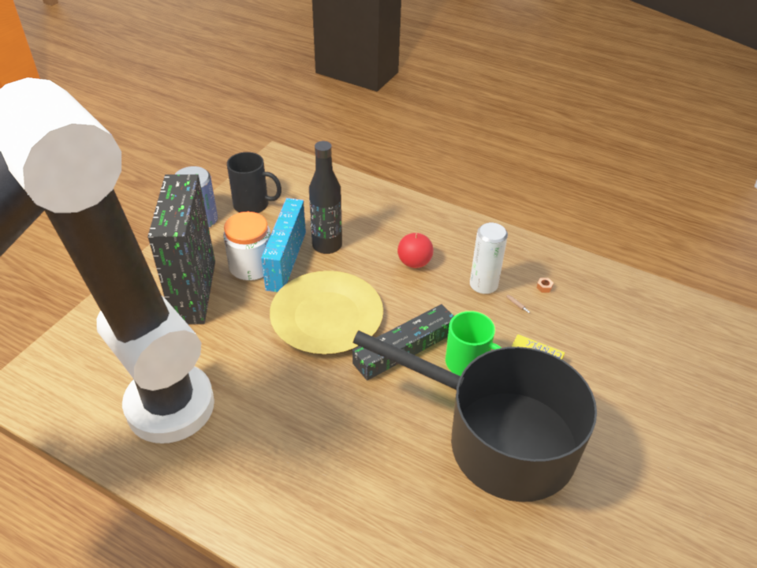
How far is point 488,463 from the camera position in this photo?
1.010 meters

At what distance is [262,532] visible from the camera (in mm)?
1013

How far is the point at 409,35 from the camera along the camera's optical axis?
3.432m

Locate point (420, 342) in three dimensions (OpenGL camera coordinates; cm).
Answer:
(7.1, -9.9, -122.9)

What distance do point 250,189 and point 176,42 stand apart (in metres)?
2.195

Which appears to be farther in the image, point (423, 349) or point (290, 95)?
point (290, 95)

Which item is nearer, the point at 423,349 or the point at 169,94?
the point at 423,349

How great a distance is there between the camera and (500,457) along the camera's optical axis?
98.5 centimetres

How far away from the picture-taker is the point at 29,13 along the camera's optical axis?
138.51 inches

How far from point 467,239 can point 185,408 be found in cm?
65.0

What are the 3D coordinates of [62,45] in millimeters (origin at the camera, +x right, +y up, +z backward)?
(-1434, 1083, -3299)

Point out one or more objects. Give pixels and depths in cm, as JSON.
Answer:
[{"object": "jar", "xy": [246, 244], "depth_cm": 129.8}, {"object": "pot", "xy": [512, 417], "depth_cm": 115.1}]

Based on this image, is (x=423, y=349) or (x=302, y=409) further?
(x=423, y=349)

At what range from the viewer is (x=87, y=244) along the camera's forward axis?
0.839 m

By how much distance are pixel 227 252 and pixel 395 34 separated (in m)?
1.969

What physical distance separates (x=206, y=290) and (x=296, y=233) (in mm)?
203

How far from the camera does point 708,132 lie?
9.475ft

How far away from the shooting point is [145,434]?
109.6 cm
